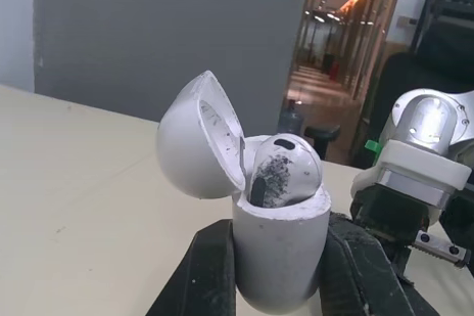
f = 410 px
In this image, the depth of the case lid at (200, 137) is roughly 7.0 centimeters.
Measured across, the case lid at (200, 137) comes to 1.8 centimeters.
